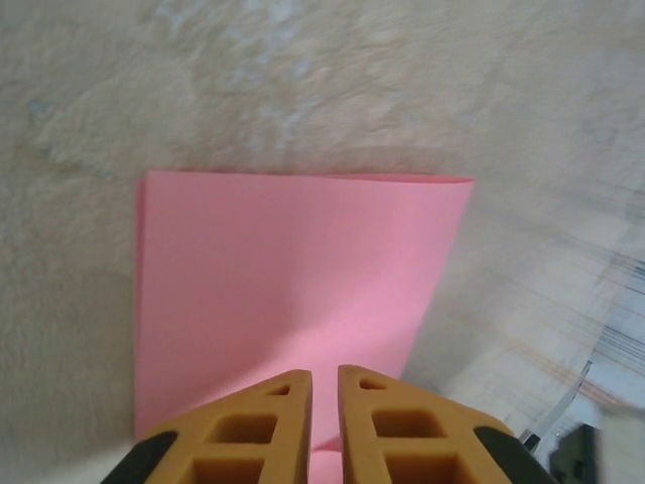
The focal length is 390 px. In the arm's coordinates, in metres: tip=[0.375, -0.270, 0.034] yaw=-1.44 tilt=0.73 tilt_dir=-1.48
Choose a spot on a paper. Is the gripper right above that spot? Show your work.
Paper: pixel (293, 262)
Spot straight below the gripper: (286, 351)
Error right in the image ≈ 0.003 m
Error up in the image ≈ 0.027 m
Image right, in the arm's axes = (cos(yaw), sin(yaw)) = (cos(-1.44), sin(-1.44)) = (0.130, -0.991)
Image up, in the arm's axes = (-sin(yaw), cos(yaw)) = (0.991, 0.130)
Move = error right × image right + error up × image up = 0.003 × (0.130, -0.991) + 0.027 × (0.991, 0.130) = (0.027, 0.001) m
Goal = tip + move = (0.375, -0.270) + (0.027, 0.001) = (0.402, -0.269) m
Distance to move = √(0.027² + 0.001²) = 0.027 m
Lined up (within 0.02 m)? 0.027 ≥ 0.02, so no
